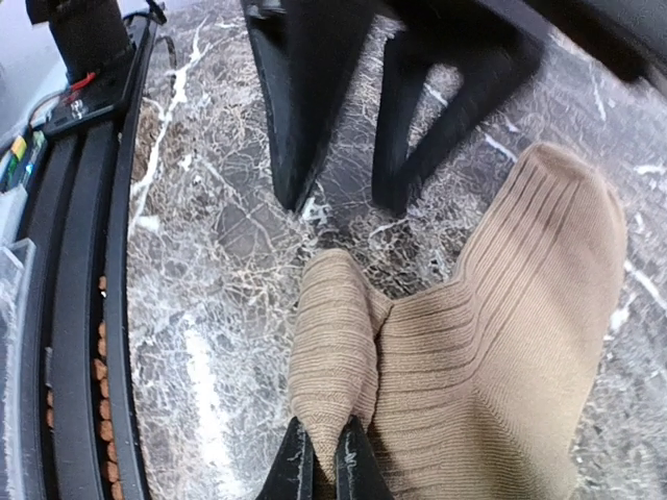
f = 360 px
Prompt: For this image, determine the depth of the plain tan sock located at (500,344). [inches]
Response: It's about 4.5 in away.

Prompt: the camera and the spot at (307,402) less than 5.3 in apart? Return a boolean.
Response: true

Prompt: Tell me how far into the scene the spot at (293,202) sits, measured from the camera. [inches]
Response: I'd estimate 4.3 in.

